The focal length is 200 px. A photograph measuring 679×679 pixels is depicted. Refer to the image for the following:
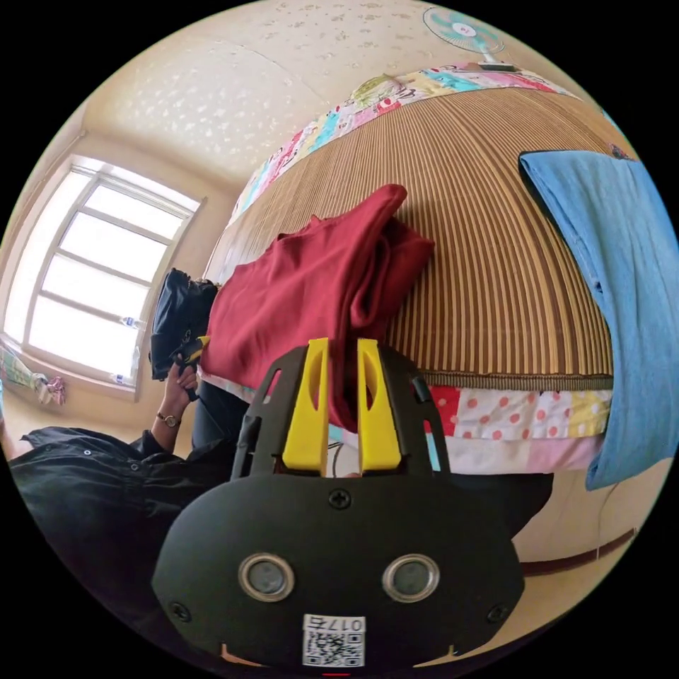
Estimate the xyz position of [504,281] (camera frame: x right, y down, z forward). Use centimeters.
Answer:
(22.9, -8.8, 20.5)

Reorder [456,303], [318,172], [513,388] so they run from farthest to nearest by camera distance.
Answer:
[318,172]
[456,303]
[513,388]

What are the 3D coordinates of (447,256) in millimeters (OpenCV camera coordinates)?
(172, -141, 265)

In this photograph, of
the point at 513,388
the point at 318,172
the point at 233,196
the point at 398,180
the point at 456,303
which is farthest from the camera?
the point at 233,196

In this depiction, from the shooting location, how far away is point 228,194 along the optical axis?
6.606ft

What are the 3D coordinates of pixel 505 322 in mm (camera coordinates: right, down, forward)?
(214, -29, 199)

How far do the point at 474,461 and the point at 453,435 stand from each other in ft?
0.156

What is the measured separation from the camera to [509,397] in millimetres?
180

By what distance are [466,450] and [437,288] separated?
229 mm

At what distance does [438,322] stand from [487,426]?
153mm

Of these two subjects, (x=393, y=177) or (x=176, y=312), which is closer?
(x=393, y=177)

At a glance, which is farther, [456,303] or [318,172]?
[318,172]

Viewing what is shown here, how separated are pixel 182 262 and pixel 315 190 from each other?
2264mm

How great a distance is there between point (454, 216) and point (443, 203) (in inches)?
1.70

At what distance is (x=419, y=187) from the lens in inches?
12.92

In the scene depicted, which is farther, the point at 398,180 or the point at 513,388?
the point at 398,180

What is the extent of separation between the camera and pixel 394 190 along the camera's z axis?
28.4 centimetres

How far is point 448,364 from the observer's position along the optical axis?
0.236 meters

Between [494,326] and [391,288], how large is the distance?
150 mm

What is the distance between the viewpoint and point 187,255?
6.156 ft

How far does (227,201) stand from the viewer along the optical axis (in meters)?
2.037

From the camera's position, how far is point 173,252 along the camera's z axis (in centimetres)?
177.1

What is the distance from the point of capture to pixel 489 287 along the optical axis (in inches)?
8.64
